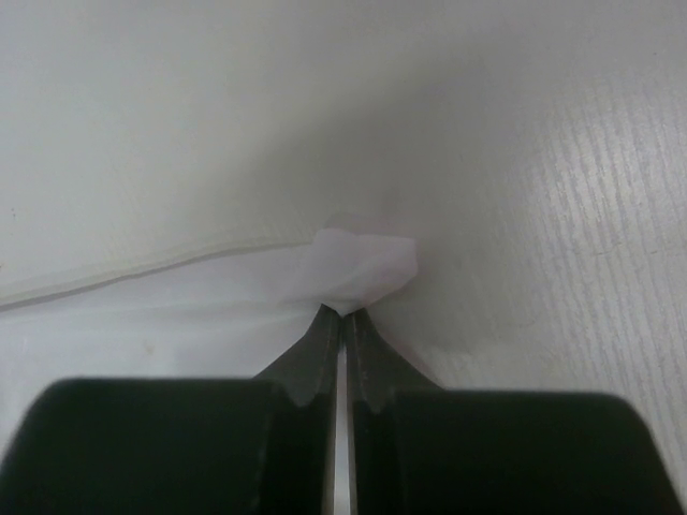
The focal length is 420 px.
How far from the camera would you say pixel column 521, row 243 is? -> 137 millimetres
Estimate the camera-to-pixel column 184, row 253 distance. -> 182 millimetres
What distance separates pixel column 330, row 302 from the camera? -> 159 millimetres
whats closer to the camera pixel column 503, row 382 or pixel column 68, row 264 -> pixel column 503, row 382
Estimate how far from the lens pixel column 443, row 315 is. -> 152 millimetres
